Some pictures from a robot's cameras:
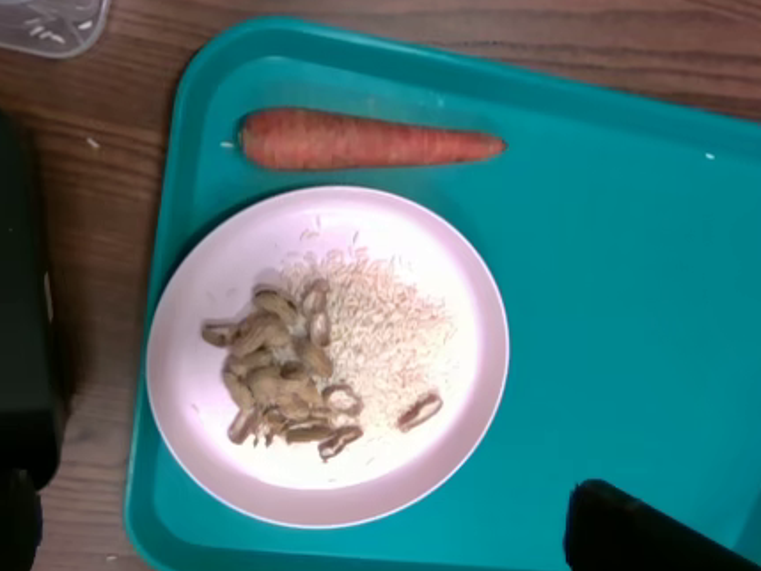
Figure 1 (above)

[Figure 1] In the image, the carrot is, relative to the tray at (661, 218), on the left.
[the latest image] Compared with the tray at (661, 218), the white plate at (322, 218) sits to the left in the photo.
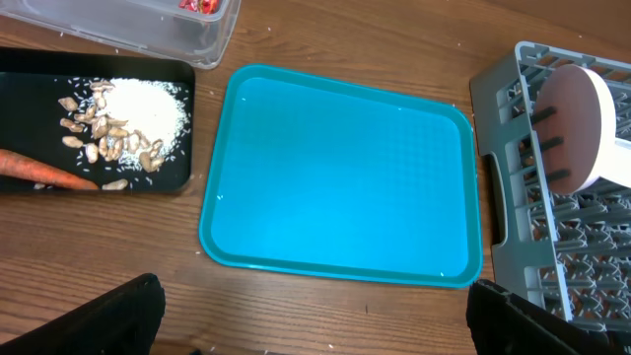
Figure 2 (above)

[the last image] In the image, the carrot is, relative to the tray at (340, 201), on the left.
